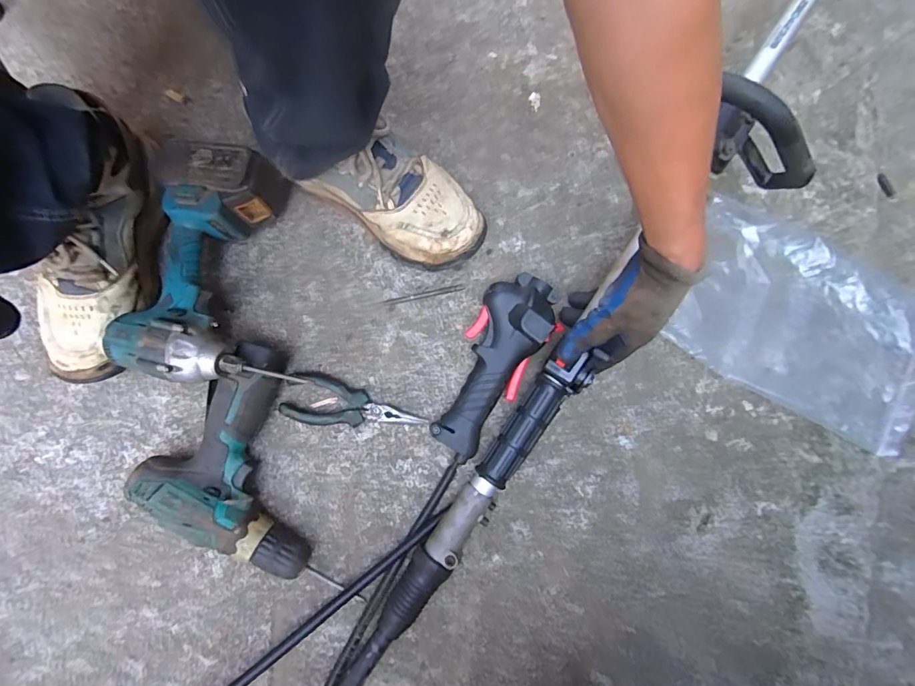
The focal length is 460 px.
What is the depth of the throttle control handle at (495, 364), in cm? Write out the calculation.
Edges: (536, 277), (449, 449)
Physical span ≈ 21.1 cm
Span in pixels = √((536 − 449)² + (449 − 277)²) = 193 px
Distance = focal length × physical span ÷ span in pixels = 460 × 21.1 ÷ 193 = 50.3 cm
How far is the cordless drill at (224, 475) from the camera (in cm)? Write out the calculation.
Edges: (260, 341), (260, 569)
Physical span ≈ 23.4 cm
Span in pixels = 569 − 341 = 228 px
Distance = focal length × physical span ÷ span in pixels = 460 × 23.4 ÷ 228 = 47.2 cm
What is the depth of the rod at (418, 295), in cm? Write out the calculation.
Edges: (381, 304), (464, 286)
Physical span ≈ 10.0 cm
Span in pixels = √((464 − 381)² + (304 − 286)²) = 85 px
Distance = focal length × physical span ÷ span in pixels = 460 × 10.0 ÷ 85 = 54.1 cm
